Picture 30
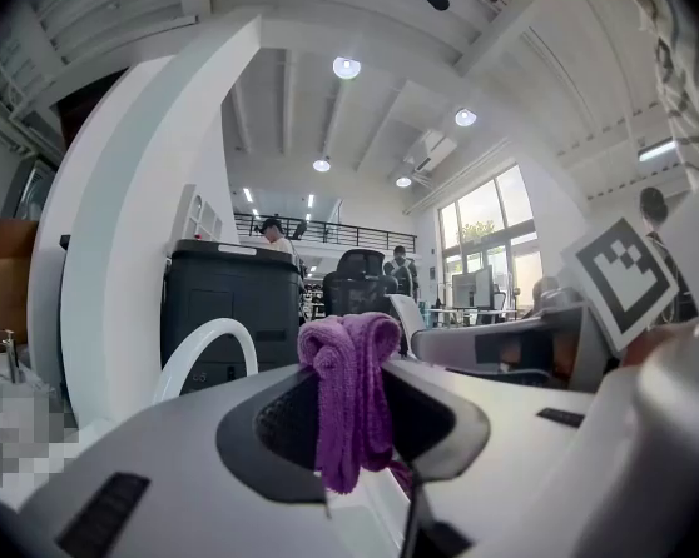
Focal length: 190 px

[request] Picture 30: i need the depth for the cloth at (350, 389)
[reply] about 9 cm
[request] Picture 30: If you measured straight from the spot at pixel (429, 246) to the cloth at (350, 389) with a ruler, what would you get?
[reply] about 682 cm
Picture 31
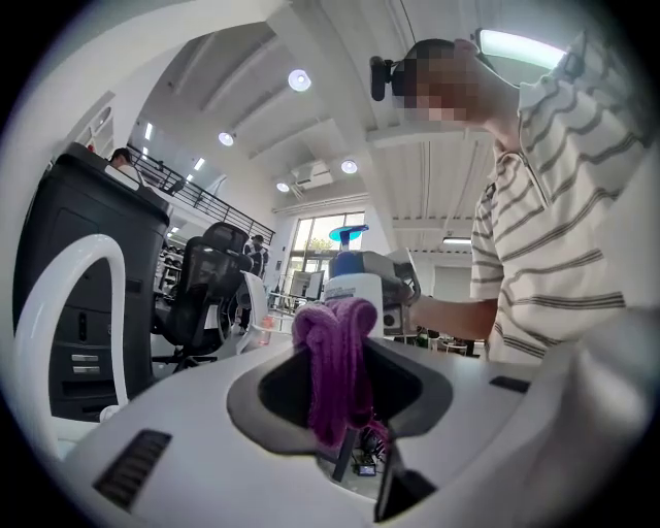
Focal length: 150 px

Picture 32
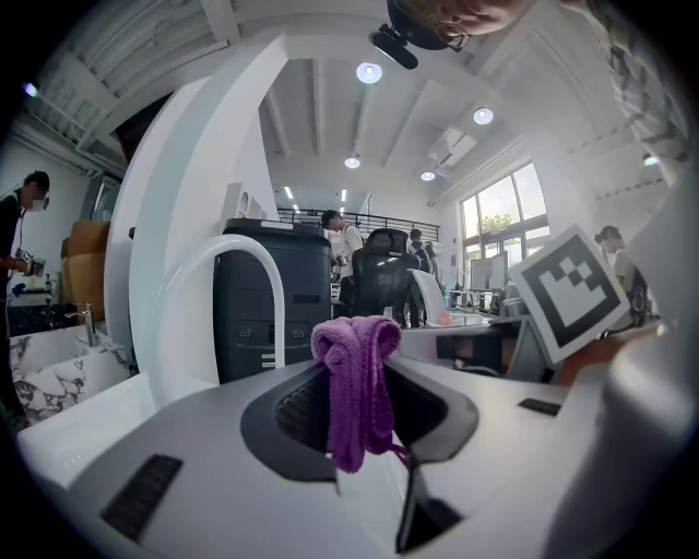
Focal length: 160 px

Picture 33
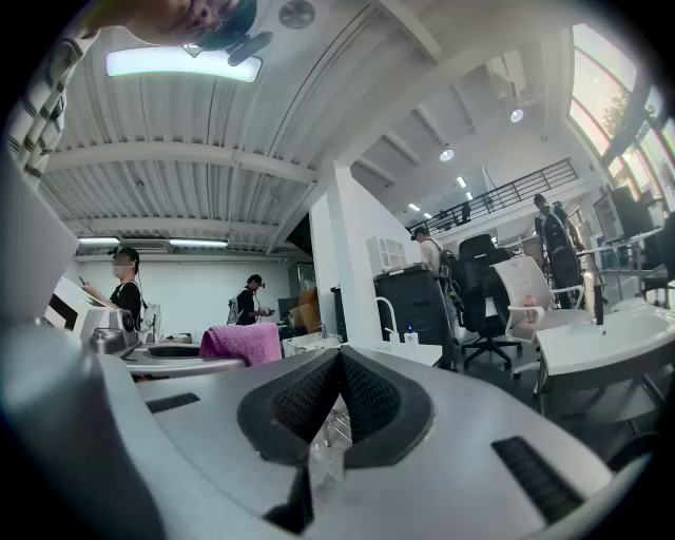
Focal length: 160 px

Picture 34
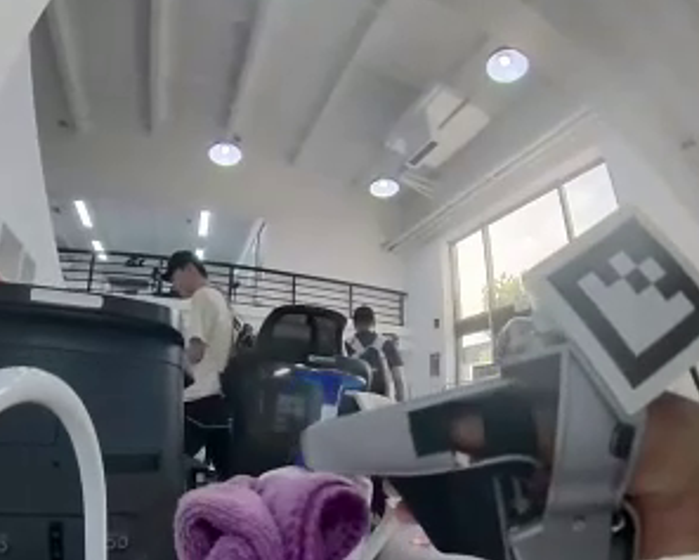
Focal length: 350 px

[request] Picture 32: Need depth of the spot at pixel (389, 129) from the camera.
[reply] about 399 cm
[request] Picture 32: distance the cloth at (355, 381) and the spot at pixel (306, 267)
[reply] about 67 cm
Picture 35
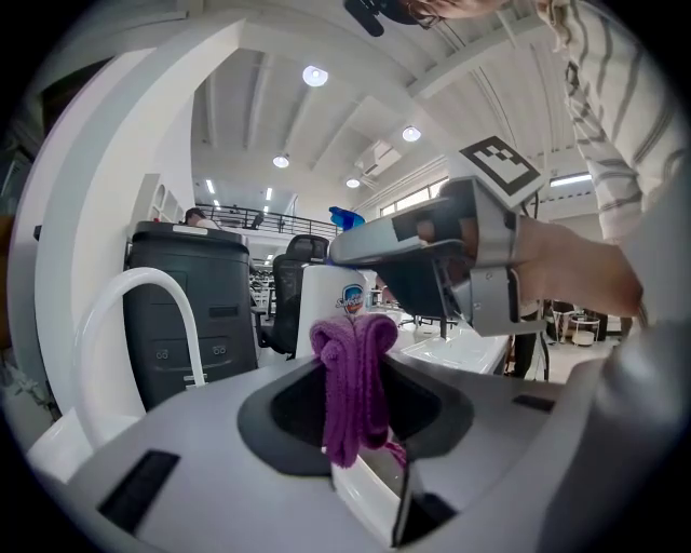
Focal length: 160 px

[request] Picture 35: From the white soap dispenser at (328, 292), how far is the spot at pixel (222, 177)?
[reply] about 661 cm
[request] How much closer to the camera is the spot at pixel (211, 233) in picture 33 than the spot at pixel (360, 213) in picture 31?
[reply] 273 cm
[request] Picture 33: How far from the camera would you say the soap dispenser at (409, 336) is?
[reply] about 81 cm
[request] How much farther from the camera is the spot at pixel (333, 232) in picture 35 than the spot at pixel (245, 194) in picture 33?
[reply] 437 cm
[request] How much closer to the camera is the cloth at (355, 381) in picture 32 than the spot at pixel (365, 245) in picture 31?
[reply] 476 cm
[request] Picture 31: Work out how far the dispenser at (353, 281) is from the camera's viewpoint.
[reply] about 14 cm
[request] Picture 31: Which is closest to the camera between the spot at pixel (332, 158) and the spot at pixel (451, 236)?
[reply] the spot at pixel (451, 236)
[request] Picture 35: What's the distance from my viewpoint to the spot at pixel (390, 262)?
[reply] about 15 cm
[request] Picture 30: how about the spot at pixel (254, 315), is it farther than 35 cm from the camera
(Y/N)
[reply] Y
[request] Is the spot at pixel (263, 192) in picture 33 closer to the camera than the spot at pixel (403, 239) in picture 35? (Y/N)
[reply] N
